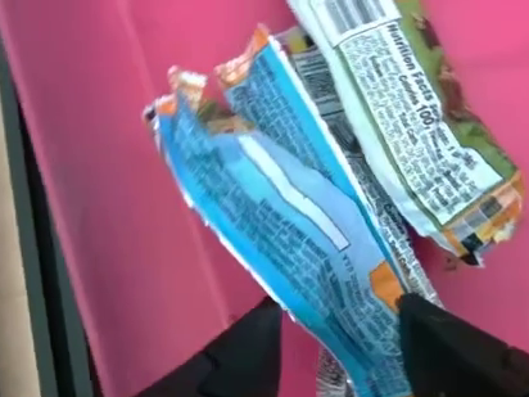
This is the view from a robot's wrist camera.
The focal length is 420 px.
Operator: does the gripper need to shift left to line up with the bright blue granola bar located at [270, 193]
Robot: yes
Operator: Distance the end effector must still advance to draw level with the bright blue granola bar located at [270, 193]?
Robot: 10 millimetres
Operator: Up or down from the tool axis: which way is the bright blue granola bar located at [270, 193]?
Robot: up
